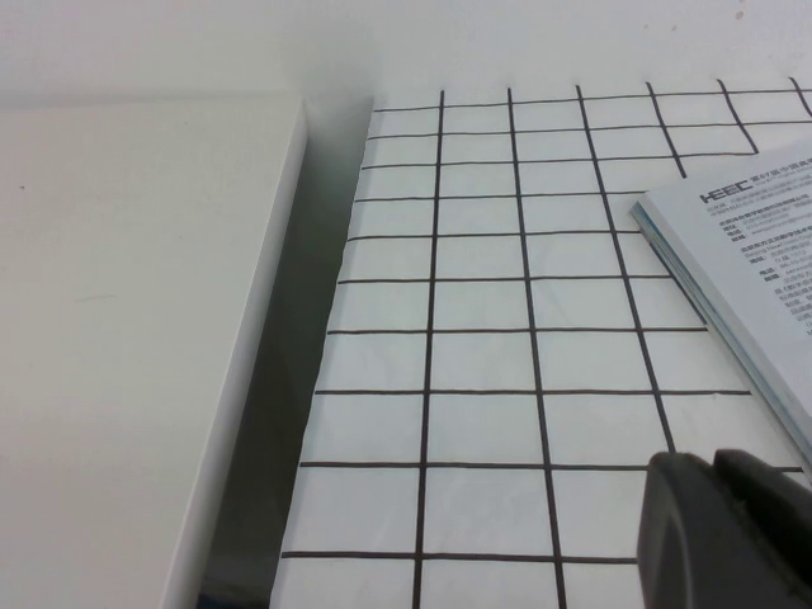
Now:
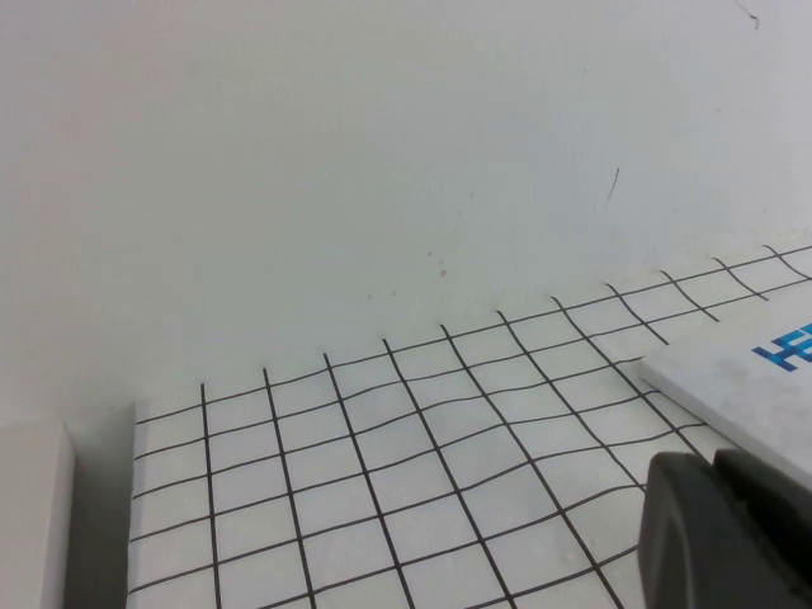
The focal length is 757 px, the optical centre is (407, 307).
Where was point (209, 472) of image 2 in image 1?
[439, 163]
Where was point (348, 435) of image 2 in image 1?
[588, 159]
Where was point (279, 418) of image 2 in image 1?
[516, 132]
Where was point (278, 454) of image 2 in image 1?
[510, 162]
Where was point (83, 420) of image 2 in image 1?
[322, 100]
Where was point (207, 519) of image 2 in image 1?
[430, 200]
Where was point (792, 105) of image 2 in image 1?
out of view
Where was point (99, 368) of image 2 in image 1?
[348, 46]
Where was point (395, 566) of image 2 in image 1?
[620, 276]
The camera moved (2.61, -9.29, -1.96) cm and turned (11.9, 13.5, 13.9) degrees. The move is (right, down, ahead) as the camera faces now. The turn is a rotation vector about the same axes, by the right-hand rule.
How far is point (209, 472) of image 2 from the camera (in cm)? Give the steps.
Same point in image 1: (439, 163)
Lens distortion: small
Corrected for the turn = (439, 163) rotated by (-11.9, -13.5, -13.9) degrees = (244, 338)
Shift in y = 338 − 472 = -134 px
Pixels from centre = 338 − 307 = 31 px
Depth = (focal length × move down − pixels from centre × move ahead) ÷ shift = (757 × (-9.29) − 31 × (-1.96)) ÷ (-134) = (-7032.53 − (-60.76)) ÷ (-134) = -6971.77 ÷ (-134) = 52.0 cm
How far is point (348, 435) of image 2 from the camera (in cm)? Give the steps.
Same point in image 1: (588, 159)
Lens distortion: small
Corrected for the turn = (588, 159) rotated by (-11.9, -13.5, -13.9) degrees = (385, 303)
Shift in y = 303 − 435 = -132 px
Pixels from centre = 303 − 307 = -4 px
Depth = (focal length × move down − pixels from centre × move ahead) ÷ shift = (757 × (-9.29) − (-4) × (-1.96)) ÷ (-132) = (-7032.53 − 7.84) ÷ (-132) = -7040.37 ÷ (-132) = 53.3 cm
